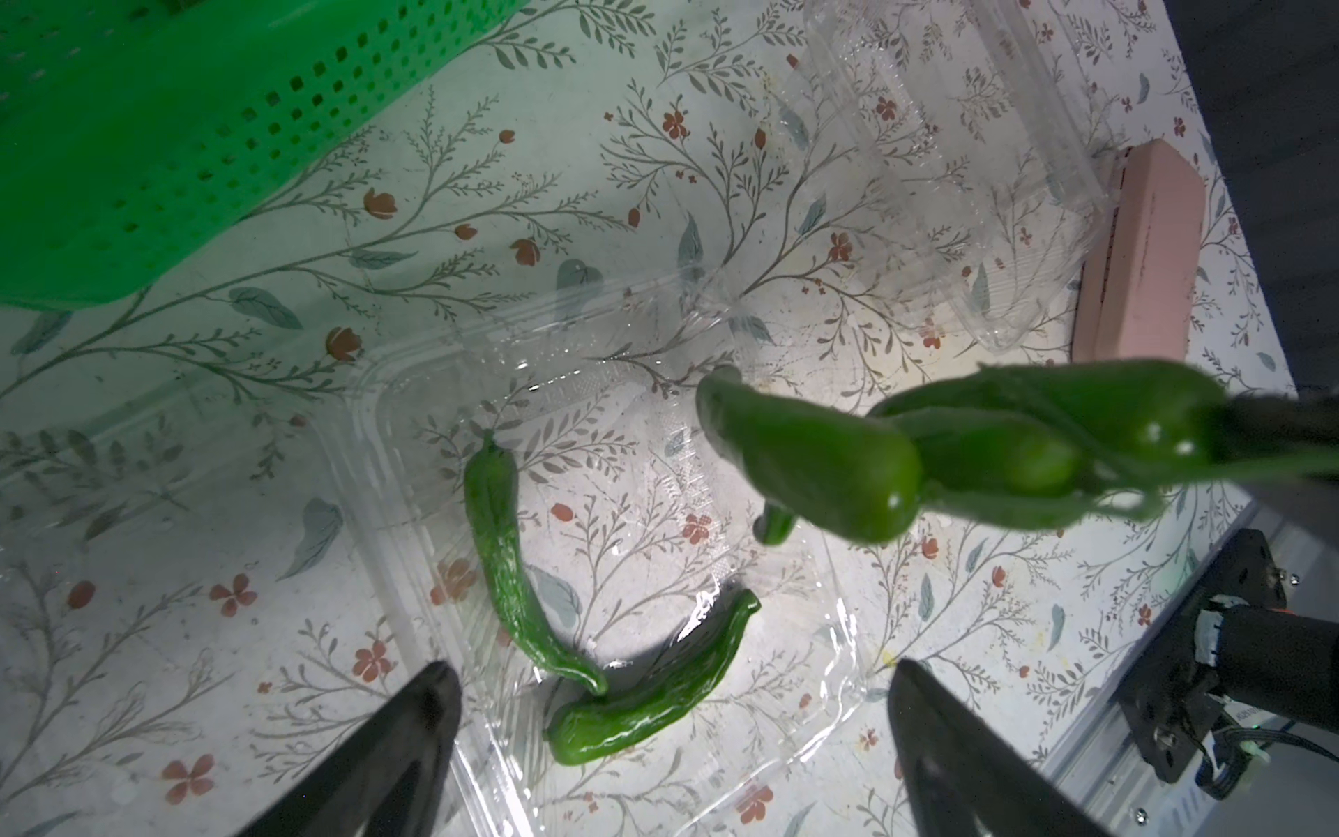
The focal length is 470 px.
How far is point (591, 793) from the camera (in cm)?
19.5
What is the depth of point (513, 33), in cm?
20.4
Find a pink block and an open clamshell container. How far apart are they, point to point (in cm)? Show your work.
Pink block: pixel (1144, 254), depth: about 30.1 cm
Open clamshell container: pixel (391, 434), depth: about 17.9 cm
Offset across the image: about 42.6 cm
Depth offset = 30.1 - 17.9 = 12.2 cm
Straight-line distance = sqrt(offset across the image^2 + depth offset^2) = sqrt(42.6^2 + 12.2^2) = 44.3 cm
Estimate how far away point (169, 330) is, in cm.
15.8
